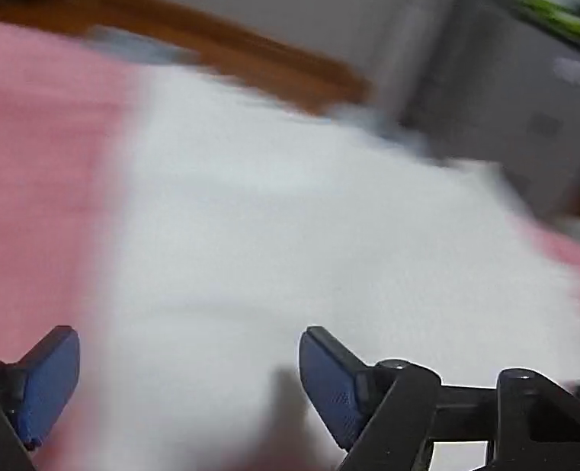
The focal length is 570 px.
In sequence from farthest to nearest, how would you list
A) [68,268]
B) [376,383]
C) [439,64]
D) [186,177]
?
[439,64], [186,177], [68,268], [376,383]

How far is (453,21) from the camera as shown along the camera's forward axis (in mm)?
1404

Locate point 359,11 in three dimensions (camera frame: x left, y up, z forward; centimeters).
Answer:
(-23.4, 68.6, 168.8)

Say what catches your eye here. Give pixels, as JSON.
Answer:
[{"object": "garment", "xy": [299, 246]}]

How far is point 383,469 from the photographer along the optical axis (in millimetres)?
75

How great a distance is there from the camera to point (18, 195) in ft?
0.924

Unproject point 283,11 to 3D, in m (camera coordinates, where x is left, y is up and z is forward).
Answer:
(0.003, 0.695, 1.704)

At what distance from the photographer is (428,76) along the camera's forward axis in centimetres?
150.3

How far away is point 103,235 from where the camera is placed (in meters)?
0.283

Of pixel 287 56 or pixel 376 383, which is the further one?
pixel 287 56

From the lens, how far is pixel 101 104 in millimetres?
367

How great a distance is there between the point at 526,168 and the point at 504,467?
149.0 cm

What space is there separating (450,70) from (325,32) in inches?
17.10

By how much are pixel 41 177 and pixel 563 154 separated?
139.8 cm

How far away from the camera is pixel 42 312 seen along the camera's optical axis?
238 millimetres

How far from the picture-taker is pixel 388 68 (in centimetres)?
153.4

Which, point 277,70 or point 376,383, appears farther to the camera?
point 277,70

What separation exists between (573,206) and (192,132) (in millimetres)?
1808
